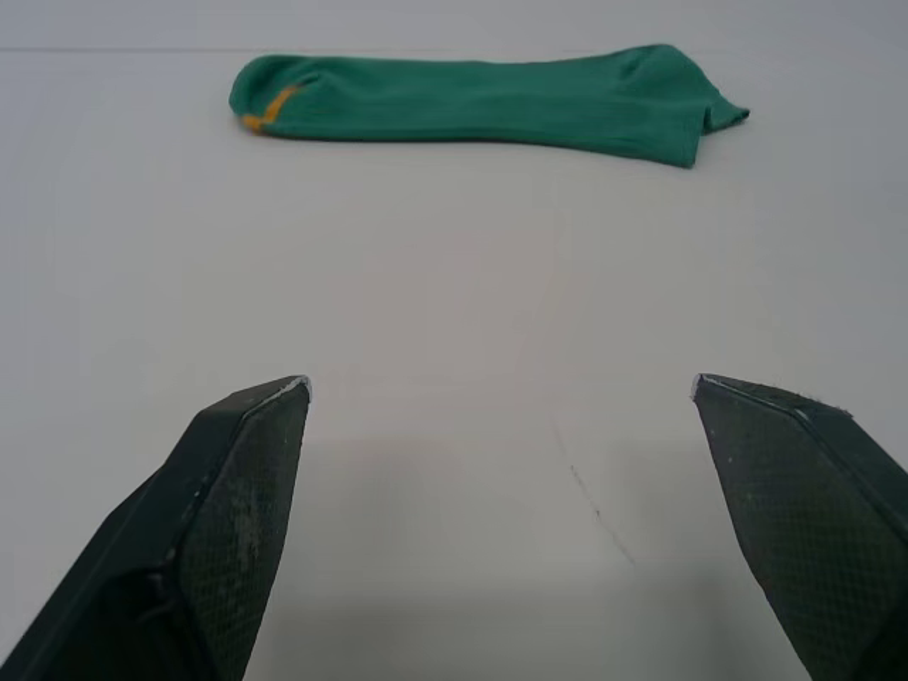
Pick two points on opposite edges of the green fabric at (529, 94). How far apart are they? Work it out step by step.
Actual span ≈ 22.6 cm
Opposite edges: (240, 73), (747, 111)
Apparent span = √((747 - 240)² + (111 - 73)²) = 508 px
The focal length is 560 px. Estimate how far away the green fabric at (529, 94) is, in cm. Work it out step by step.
Distance = focal length · actual span / apparent span = 560 · 22.6 / 508 = 24.9 cm
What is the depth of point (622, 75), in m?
0.27
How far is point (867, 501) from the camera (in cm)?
6.0
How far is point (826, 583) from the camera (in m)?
0.07
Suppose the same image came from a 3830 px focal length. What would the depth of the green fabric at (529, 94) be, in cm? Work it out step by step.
Distance = focal length · actual span / apparent span = 3830 · 22.6 / 508 = 170.4 cm
